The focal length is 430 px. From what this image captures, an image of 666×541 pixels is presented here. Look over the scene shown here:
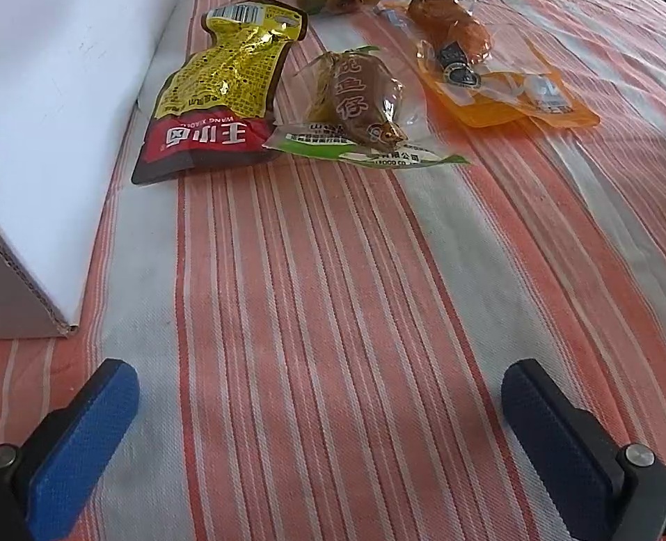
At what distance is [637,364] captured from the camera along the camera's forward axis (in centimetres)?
14.0

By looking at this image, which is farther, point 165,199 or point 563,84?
point 563,84

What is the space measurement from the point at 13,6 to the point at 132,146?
0.400ft

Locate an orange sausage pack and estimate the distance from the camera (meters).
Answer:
(486, 67), 0.230 meters

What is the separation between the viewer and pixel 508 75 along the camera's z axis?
0.742 feet

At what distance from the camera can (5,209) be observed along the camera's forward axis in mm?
102

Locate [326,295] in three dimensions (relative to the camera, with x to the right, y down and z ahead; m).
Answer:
(-0.002, 0.009, 0.161)

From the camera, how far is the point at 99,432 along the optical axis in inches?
3.68

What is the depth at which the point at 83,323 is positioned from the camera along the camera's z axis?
0.15m

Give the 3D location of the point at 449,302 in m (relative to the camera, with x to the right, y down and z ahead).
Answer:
(0.044, 0.012, 0.159)

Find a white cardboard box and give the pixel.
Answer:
(34, 67)

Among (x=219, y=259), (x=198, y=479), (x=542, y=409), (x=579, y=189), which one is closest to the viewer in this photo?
(x=542, y=409)

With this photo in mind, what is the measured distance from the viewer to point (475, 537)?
110mm

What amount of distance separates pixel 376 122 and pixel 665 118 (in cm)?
22.3

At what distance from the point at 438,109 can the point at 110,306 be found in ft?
0.64

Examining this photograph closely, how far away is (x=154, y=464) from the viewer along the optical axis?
0.12 meters

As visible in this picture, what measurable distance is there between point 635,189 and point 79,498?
270mm

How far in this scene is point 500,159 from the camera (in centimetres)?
20.6

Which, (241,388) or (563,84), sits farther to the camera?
(563,84)
